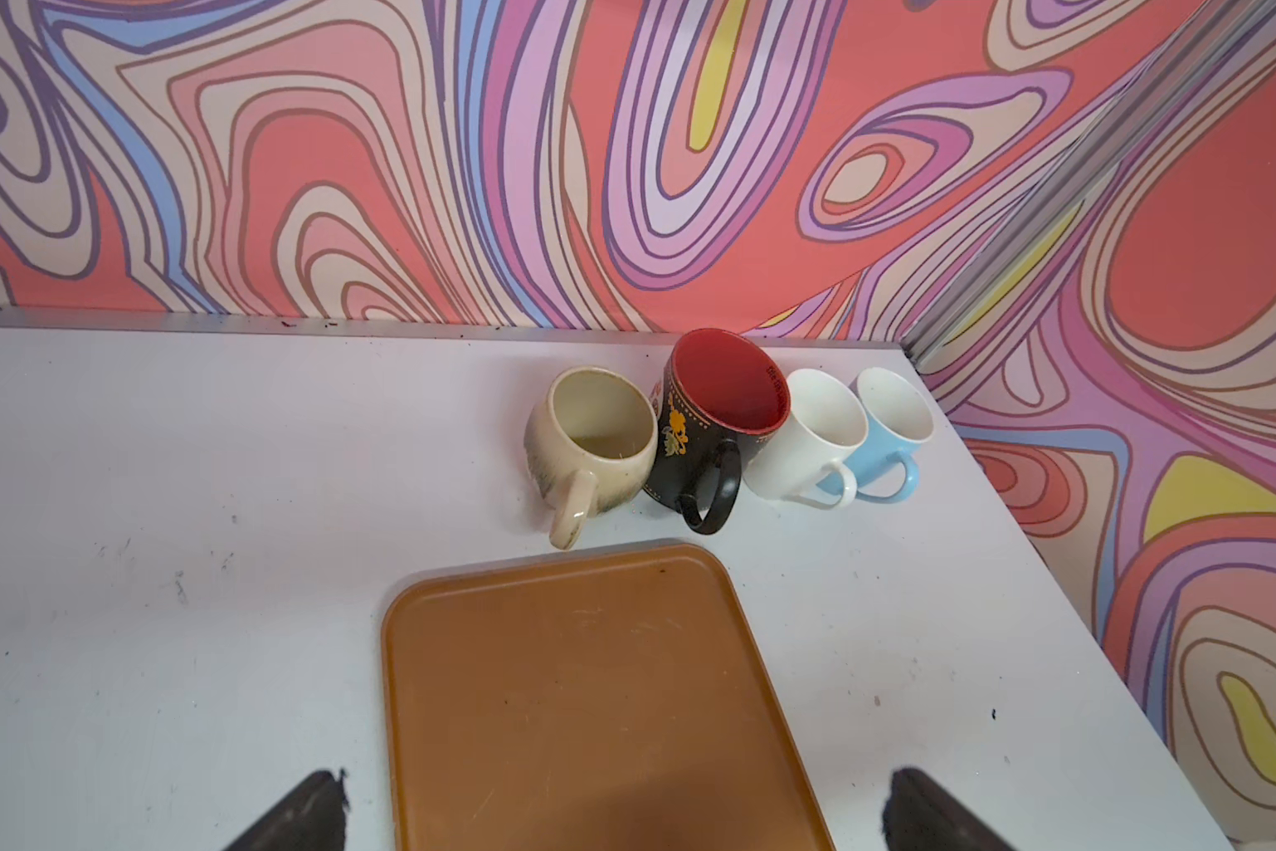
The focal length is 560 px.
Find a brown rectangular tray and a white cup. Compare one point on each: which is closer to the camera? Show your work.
Brown rectangular tray: at (606, 810), depth: about 35.1 cm
White cup: at (800, 464), depth: about 47.6 cm
Compare the depths: 35.1 < 47.6
Answer: brown rectangular tray
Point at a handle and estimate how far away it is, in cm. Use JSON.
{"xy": [572, 509], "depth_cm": 37.8}
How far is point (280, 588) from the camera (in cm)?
36.2
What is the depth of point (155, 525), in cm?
35.8
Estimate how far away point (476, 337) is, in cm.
55.2
